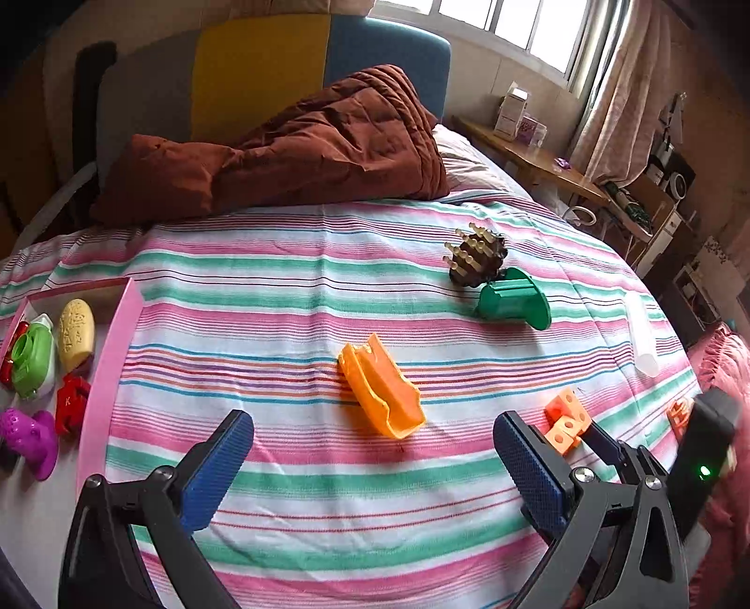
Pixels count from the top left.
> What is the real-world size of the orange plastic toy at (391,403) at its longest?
6.4 cm
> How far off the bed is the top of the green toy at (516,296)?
3.4 cm
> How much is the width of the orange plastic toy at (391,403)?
3.1 cm
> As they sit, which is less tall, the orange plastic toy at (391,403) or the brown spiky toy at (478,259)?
The orange plastic toy
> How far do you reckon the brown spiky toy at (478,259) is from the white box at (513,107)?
91.7 cm
